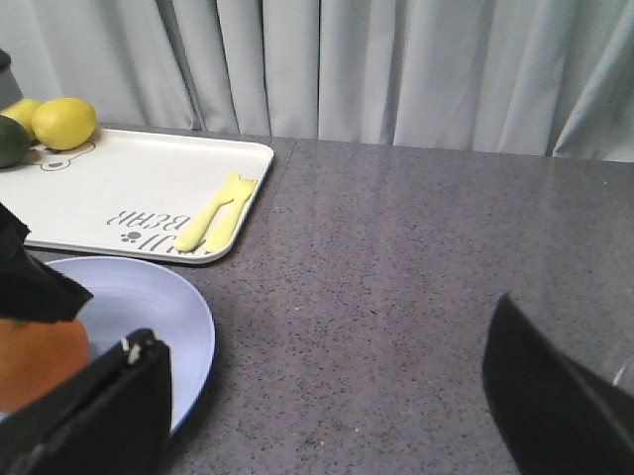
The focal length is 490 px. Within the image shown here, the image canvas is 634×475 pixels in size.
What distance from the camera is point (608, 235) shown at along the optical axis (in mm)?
541

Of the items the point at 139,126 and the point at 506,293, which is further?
the point at 139,126

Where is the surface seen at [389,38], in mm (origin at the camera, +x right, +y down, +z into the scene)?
(98, -242, 631)

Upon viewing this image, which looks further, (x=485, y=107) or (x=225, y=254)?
(x=485, y=107)

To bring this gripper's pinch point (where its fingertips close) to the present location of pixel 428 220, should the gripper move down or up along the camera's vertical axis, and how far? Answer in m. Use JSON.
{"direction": "up", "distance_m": 0.039}

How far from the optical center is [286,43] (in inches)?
26.07

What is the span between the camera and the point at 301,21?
0.64 m

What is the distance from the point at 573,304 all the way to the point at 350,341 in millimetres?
212

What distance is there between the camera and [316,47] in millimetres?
664

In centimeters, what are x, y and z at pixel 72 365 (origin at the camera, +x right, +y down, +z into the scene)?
(-15.8, 9.2, 32.3)

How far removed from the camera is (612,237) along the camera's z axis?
53.6 cm

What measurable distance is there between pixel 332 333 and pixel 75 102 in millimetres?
484

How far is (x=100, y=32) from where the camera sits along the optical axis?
0.69 m

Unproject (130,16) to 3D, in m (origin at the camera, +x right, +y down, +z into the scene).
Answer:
(-0.250, -0.286, 0.670)

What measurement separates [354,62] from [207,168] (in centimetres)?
24.3

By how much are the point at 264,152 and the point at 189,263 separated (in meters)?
0.23

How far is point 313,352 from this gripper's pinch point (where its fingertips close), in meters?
0.28

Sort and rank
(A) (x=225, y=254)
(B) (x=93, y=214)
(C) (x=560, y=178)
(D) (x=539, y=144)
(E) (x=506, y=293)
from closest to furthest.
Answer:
(E) (x=506, y=293) < (A) (x=225, y=254) < (B) (x=93, y=214) < (C) (x=560, y=178) < (D) (x=539, y=144)

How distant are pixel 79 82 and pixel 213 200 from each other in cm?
35.0

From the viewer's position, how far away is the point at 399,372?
1.230 ft

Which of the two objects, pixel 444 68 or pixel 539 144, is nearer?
pixel 444 68

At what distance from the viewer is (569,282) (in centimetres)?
47.1

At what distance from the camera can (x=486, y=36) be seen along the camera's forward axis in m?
0.62

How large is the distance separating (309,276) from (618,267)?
12.21 inches

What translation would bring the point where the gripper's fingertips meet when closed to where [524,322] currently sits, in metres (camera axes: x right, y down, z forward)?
(0.045, -0.010, -0.006)

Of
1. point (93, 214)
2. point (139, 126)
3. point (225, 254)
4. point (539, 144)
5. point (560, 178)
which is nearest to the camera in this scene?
point (225, 254)

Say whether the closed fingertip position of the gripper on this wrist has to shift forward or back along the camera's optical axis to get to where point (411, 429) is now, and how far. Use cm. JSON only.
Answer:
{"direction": "forward", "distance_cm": 21.9}
